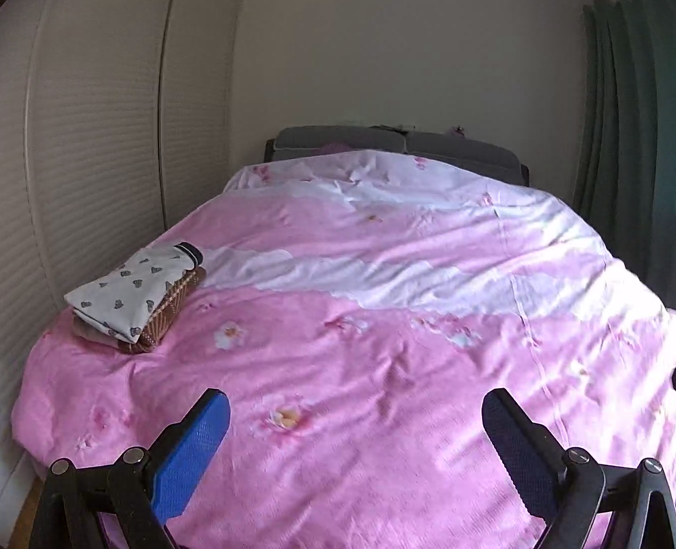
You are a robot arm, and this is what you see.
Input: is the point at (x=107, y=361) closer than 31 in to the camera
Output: Yes.
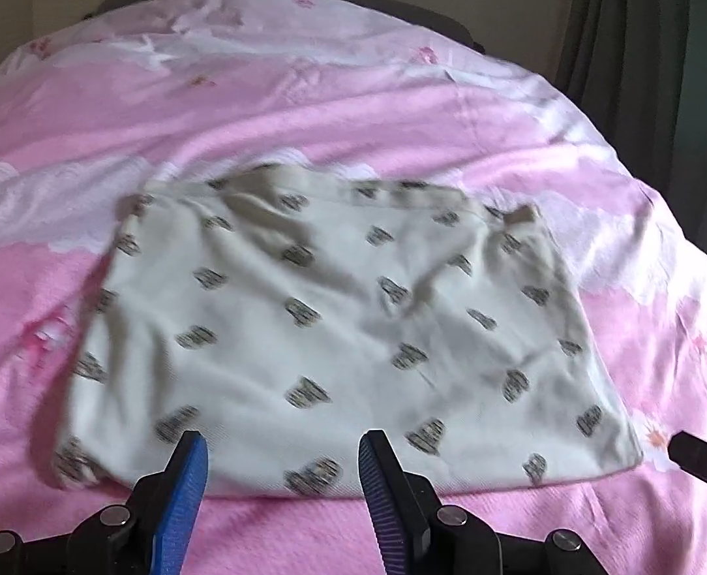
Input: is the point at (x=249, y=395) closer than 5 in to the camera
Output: No.
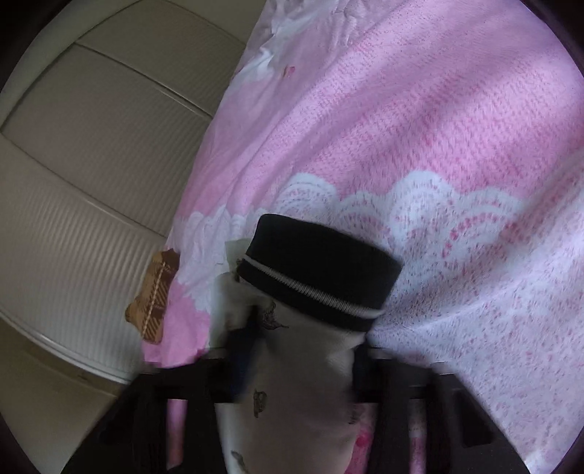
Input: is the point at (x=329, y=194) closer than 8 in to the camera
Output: Yes.
